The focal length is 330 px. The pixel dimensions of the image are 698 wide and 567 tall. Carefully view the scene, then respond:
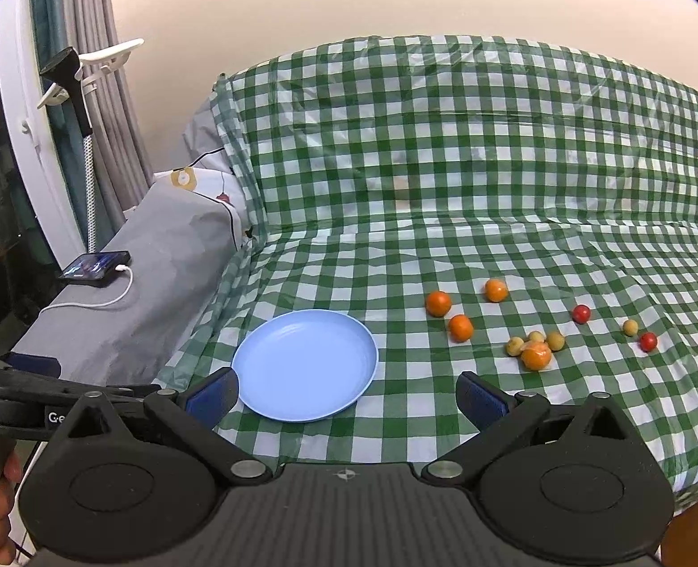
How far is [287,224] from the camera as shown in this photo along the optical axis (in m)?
0.769

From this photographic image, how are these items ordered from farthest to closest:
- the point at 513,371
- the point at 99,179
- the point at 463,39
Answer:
1. the point at 99,179
2. the point at 463,39
3. the point at 513,371

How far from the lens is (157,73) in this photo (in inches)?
31.13

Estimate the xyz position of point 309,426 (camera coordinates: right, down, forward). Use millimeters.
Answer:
(-46, 165, 360)

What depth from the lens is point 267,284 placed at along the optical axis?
23.12 inches

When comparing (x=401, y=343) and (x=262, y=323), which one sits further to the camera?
(x=262, y=323)

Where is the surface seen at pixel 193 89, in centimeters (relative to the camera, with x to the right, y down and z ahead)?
(-47.6, -60.3, 82.5)

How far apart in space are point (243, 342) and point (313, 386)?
12.3cm

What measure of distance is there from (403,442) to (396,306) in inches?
9.26

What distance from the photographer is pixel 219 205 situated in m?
0.632

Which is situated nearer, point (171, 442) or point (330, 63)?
point (171, 442)

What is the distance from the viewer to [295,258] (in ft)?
2.167

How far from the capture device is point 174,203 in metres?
0.576

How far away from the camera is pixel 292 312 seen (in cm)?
49.9

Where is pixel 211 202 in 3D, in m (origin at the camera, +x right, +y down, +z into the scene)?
(-0.278, -0.166, 0.623)

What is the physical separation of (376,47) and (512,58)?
12.09 inches

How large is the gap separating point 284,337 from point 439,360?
0.224m

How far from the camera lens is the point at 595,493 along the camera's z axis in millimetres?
38

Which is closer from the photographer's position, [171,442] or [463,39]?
[171,442]

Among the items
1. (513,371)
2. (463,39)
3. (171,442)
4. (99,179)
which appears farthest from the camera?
(99,179)

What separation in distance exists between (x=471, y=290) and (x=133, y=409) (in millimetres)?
521

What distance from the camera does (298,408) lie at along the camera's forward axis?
38.2 cm

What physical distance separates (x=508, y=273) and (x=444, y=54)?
1.597 feet
